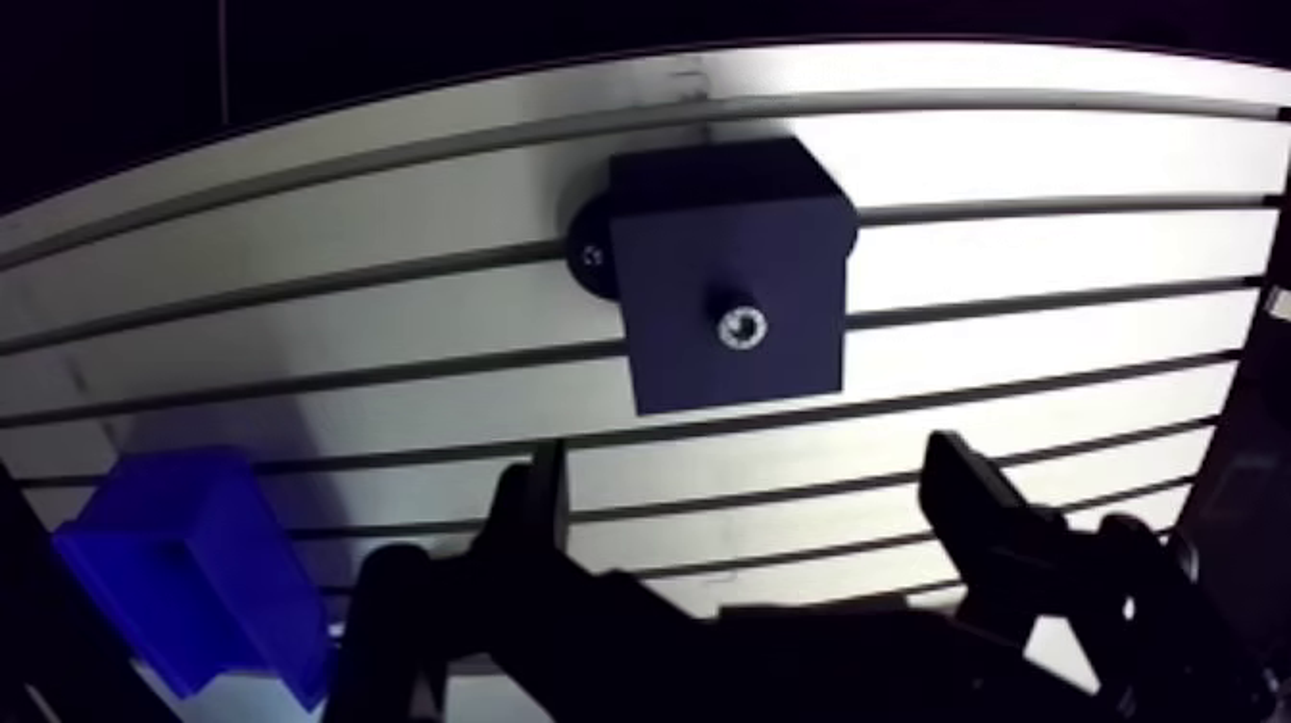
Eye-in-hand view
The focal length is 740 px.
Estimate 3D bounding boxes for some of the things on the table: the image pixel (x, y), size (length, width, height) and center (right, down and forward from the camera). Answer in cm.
dark blue box: [702, 231], [7.5, 7.4, 7.0], [2.8, -3.7, 26.5] cm

